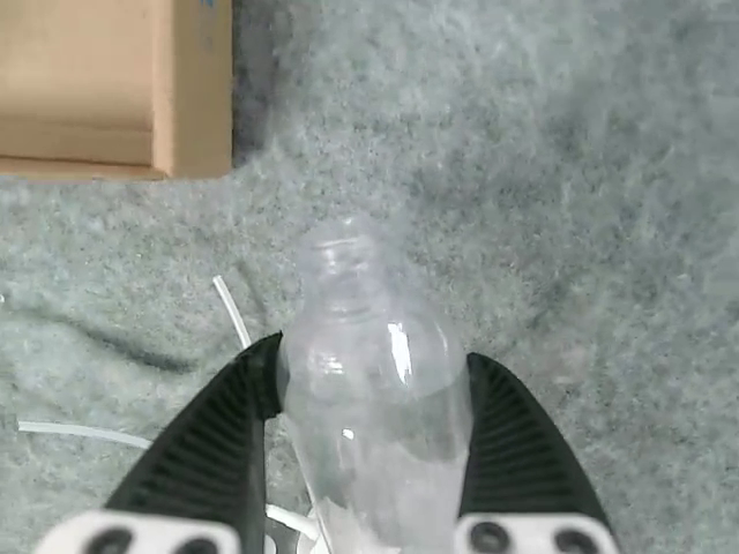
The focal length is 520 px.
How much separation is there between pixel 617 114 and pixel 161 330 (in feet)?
0.569

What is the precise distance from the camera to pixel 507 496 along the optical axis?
0.084 m

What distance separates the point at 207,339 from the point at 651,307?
16.0 cm

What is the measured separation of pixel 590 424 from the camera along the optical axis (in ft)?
0.651

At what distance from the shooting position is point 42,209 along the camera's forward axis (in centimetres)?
18.0

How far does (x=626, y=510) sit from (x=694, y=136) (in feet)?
0.468

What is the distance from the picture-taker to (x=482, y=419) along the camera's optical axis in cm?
10.4

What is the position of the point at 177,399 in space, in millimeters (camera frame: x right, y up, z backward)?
(-71, -46, -197)

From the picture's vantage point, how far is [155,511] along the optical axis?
79 millimetres

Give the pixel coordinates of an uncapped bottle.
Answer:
[364, 398]

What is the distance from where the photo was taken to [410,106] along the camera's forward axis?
16.9cm

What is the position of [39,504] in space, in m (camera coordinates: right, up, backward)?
(-0.130, -0.091, -0.208)

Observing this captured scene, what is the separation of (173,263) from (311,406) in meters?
0.088

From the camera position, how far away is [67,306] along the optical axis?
18.9 cm

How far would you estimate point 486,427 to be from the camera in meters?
0.101
